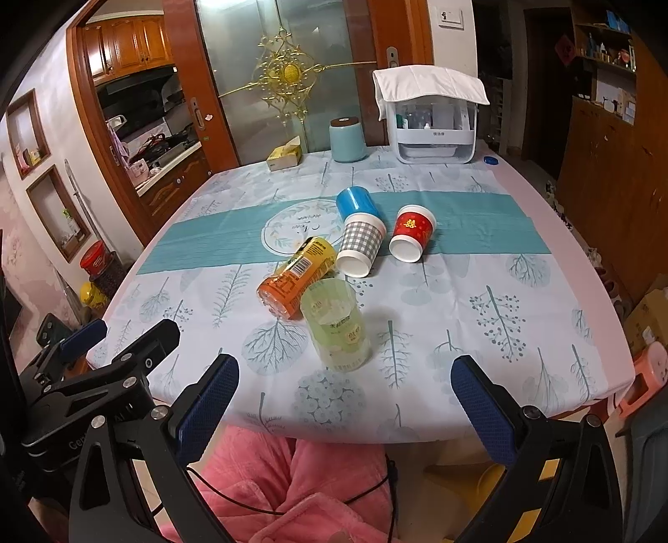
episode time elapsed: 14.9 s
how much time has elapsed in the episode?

14.9 s have elapsed in the episode.

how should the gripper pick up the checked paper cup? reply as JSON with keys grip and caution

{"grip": "light pinch on the sides", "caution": "paper crushes easily and other cups are close by"}

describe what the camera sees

Two black gripper arms with blue pads sit in front of a cloth-covered table holding a group of cups and a can, with a kitchen doorway and wooden cabinets behind.

Which one's further back, the blue cup at x=358, y=204 or the red paper cup at x=411, y=233? Reply in plain English.

Seen from the camera, of the blue cup at x=358, y=204 and the red paper cup at x=411, y=233 the further one is the blue cup.

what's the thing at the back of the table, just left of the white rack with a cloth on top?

A teal canister

When you look at this photo, can you tell me which of the two, the orange bottle at x=297, y=276 or the pale green bottle at x=336, y=328, is positioned farther away from the camera that took it? Reply in plain English.

From the camera's viewpoint, the farther of the orange bottle at x=297, y=276 and the pale green bottle at x=336, y=328 is the orange bottle.

